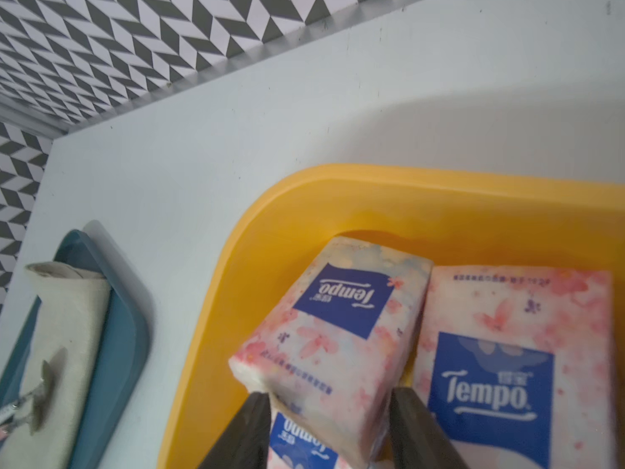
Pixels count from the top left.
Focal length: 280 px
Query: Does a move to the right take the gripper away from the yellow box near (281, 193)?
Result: yes
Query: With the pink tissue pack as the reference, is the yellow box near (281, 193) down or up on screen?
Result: up
